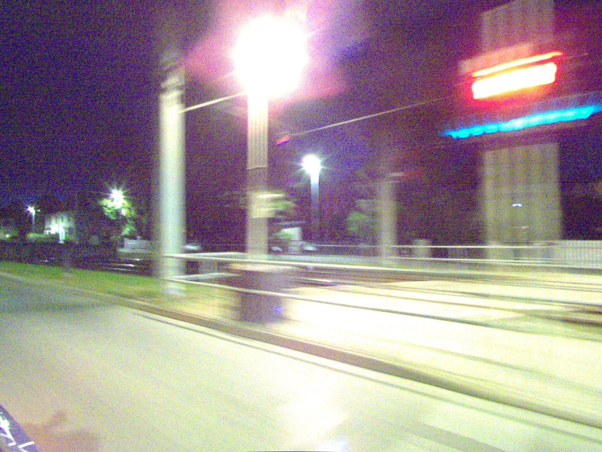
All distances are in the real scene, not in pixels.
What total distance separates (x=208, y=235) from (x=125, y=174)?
13739 millimetres

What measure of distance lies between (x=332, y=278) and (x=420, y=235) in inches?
406

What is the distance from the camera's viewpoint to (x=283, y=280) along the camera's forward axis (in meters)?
11.0

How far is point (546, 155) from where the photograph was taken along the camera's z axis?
33.5 m

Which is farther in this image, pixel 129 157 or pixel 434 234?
pixel 129 157

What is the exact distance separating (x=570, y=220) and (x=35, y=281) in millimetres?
51541

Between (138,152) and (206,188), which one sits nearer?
(206,188)

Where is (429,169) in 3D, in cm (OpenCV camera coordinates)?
(704, -302, 2078)

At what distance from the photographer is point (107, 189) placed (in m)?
44.8

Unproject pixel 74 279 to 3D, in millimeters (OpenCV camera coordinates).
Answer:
(-7048, 1626, 11544)

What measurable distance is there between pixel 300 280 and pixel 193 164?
29300 mm

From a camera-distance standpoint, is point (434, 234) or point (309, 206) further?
point (309, 206)

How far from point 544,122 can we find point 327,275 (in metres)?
9.79

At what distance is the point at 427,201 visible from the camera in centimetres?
2095

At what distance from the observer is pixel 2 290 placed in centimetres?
1009

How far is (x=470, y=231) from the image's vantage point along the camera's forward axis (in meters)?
20.2

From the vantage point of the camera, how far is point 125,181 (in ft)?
147

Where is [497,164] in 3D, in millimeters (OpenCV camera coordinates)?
(17197, -5271, 33222)

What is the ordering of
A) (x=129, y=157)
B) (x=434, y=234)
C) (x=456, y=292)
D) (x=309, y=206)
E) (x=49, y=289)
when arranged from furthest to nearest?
1. (x=309, y=206)
2. (x=129, y=157)
3. (x=434, y=234)
4. (x=49, y=289)
5. (x=456, y=292)

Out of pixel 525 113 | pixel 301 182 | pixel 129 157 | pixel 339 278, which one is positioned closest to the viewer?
pixel 525 113

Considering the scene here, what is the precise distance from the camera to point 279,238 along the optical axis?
28.0 m

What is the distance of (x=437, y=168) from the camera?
2078 cm

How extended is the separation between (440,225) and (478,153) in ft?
67.5
